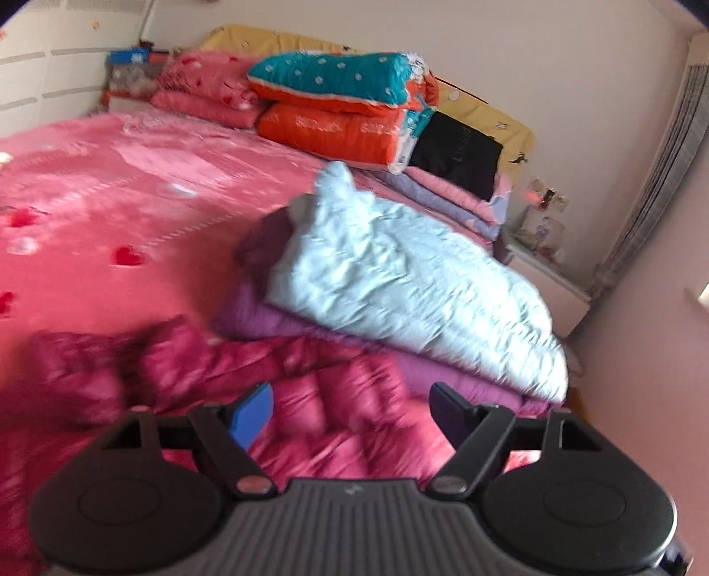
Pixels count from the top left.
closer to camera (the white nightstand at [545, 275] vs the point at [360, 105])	The point at [360, 105]
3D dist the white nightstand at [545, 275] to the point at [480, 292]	1118 millimeters
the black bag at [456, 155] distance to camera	1133 millimeters
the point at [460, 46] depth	1168 millimeters
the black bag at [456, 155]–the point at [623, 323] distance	1105 millimeters
